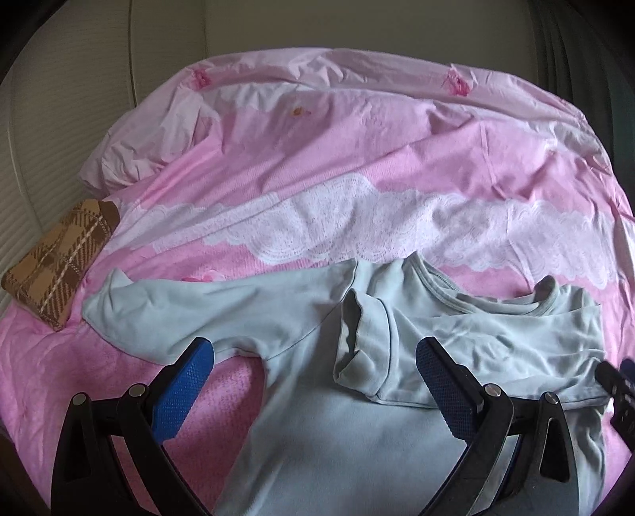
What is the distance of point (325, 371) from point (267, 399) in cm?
4.1

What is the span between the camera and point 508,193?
0.26 meters

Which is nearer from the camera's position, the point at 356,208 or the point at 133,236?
the point at 356,208

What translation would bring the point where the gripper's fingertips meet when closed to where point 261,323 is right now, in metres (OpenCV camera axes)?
(-0.039, 0.005, 0.047)

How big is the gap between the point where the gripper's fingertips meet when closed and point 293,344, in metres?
0.04

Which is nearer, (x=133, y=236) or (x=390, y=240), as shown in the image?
(x=390, y=240)

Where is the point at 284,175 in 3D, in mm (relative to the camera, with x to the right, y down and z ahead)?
(-45, -146, 357)

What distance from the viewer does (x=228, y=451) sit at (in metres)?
0.12

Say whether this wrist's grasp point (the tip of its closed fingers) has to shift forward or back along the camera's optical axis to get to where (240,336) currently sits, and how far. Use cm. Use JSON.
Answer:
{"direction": "forward", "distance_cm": 4.0}

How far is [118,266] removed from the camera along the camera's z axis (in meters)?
0.25

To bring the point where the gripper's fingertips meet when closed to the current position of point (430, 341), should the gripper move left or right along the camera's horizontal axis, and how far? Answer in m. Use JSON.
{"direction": "right", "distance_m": 0.053}

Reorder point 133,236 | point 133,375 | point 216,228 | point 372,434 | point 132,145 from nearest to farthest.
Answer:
point 372,434 → point 133,375 → point 216,228 → point 133,236 → point 132,145

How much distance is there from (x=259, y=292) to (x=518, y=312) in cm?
23.9

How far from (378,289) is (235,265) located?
0.481 feet

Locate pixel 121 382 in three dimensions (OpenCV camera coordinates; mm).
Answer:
(-167, 98, 146)

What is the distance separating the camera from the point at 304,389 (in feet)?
0.45

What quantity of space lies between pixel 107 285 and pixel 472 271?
40.8cm

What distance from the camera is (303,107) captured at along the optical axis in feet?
1.29

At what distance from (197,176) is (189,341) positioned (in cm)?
35.4

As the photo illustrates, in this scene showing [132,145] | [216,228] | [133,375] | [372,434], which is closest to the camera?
[372,434]

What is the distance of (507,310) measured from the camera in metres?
0.16

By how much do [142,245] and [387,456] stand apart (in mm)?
357

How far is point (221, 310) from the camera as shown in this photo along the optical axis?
19.8cm

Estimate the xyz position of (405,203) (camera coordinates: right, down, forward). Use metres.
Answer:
(0.112, -0.082, 0.278)

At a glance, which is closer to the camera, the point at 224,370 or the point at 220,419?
the point at 220,419

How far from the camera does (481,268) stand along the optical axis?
218 mm

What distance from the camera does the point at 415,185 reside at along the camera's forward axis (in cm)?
29.6
